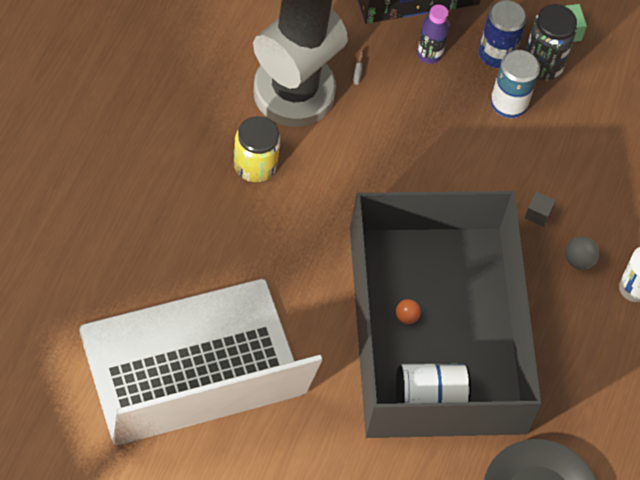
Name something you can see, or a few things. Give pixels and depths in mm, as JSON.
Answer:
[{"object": "bottle", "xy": [433, 35], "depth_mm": 3266}, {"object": "can", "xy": [433, 383], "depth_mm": 2952}]

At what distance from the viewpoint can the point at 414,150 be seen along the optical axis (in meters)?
3.25

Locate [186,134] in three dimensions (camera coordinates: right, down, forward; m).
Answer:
(-0.229, -0.181, 3.227)

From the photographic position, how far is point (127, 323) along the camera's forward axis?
3.03m

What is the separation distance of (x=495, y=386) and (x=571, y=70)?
2.122ft

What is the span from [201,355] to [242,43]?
0.62m

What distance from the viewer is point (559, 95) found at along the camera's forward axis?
131.07 inches

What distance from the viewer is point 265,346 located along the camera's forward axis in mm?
3030

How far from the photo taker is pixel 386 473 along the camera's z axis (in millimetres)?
2954

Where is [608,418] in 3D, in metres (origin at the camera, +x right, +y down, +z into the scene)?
(0.464, 0.287, 3.031)

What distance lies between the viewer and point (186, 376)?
2993 mm

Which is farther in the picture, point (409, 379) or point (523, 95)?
point (523, 95)

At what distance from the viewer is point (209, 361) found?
118.45 inches

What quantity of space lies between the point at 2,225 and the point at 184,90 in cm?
40.5

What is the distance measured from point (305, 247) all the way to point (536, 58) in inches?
21.35

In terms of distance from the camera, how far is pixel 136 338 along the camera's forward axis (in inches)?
118.86

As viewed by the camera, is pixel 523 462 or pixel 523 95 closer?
pixel 523 462
